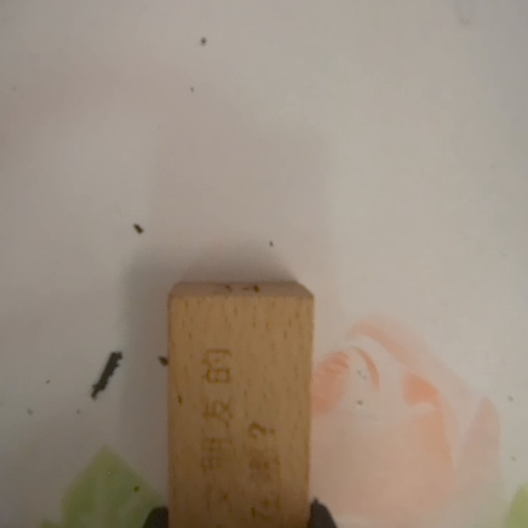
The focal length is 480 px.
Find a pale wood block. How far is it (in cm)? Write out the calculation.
Position in the image: (241, 329)
Edge pixels: (169, 495), (308, 495)
Span in pixels = 308 - 169 = 139 px
Actual span ≈ 2.4 cm
Depth = focal length × actual span / span in pixels = 480 × 2.4 / 139 = 8.3 cm
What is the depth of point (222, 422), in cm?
8.2
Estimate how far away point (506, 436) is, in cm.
9.9
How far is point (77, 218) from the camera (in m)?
0.09
